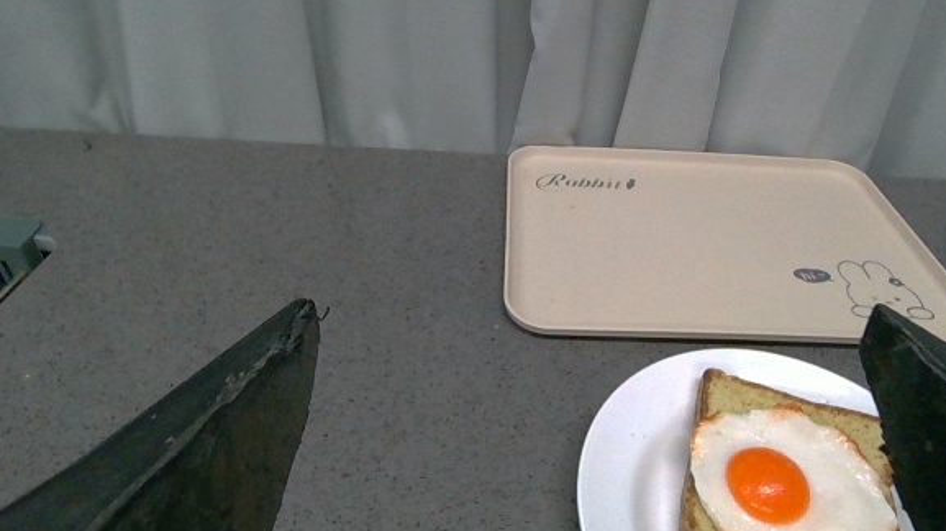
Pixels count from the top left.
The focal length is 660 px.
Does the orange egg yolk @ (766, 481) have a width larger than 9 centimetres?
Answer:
Nope.
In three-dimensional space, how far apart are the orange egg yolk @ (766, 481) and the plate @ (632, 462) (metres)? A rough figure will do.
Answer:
0.07 metres.
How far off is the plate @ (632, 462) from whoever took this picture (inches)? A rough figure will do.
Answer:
15 inches.
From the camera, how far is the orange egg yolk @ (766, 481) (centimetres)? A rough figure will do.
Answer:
35 centimetres.
